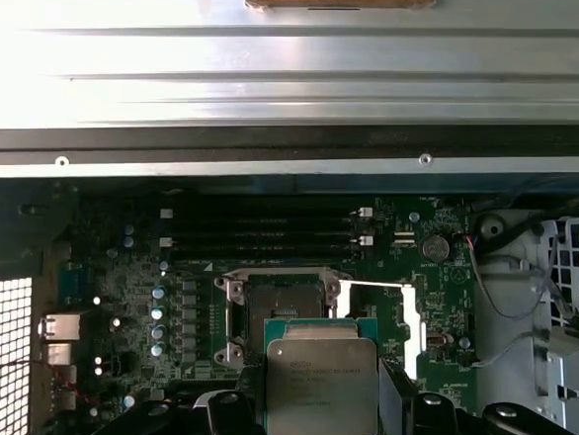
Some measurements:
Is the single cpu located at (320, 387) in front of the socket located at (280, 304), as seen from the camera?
yep
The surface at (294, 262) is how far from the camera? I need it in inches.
11.5 in
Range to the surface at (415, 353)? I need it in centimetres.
23.8 cm
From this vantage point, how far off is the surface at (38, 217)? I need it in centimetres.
22.4 cm
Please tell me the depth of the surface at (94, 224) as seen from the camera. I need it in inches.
11.7 in
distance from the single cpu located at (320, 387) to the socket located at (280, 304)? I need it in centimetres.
14.1 cm
